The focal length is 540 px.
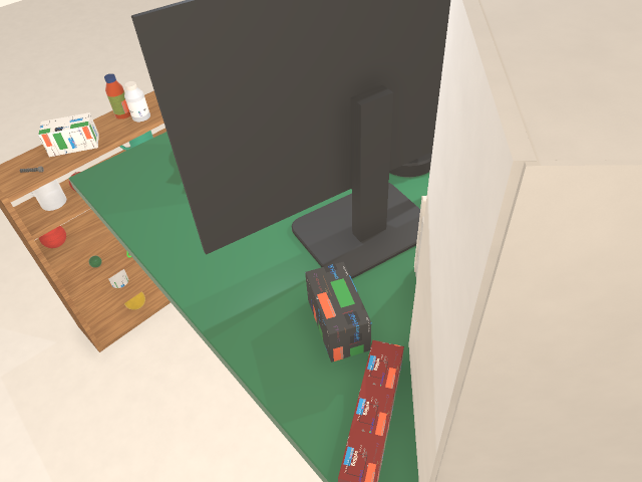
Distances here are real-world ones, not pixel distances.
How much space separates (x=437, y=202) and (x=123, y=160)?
0.837 m

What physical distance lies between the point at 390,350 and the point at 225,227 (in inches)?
11.47

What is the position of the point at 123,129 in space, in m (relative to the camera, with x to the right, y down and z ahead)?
(-0.574, -0.326, 1.567)

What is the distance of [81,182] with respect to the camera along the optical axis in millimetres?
1095

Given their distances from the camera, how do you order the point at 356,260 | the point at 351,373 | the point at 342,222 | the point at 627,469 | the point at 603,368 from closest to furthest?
the point at 603,368 → the point at 627,469 → the point at 351,373 → the point at 356,260 → the point at 342,222

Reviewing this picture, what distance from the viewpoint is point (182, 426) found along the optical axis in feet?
5.531

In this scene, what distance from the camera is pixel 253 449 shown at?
1.624 meters

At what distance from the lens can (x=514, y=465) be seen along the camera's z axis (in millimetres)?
512

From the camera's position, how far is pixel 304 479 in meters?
1.555

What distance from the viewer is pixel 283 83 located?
0.674 metres

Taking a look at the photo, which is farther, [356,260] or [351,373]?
[356,260]

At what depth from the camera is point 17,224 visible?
1.432 metres

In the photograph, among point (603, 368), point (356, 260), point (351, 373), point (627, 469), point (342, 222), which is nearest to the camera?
point (603, 368)

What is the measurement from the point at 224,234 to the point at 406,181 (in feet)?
1.379

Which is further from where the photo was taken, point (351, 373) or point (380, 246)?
point (380, 246)

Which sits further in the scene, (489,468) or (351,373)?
(351,373)

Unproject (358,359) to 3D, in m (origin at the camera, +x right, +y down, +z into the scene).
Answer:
(0.054, 0.172, 0.779)

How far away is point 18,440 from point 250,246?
1261 millimetres

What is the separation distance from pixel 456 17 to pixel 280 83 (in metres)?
0.309

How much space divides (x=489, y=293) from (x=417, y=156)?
0.611 m

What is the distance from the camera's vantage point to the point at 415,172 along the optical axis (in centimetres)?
104.0

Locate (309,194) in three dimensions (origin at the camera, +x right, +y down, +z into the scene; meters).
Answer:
(-0.018, -0.071, 0.824)

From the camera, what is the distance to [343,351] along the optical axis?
0.768 metres
